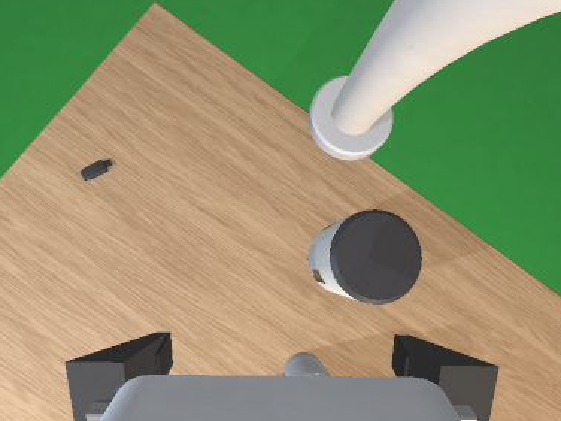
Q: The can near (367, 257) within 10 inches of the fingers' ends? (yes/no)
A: yes
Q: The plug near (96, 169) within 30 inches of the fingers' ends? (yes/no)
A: yes
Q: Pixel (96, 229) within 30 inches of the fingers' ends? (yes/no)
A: yes
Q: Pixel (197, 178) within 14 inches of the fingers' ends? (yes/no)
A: yes
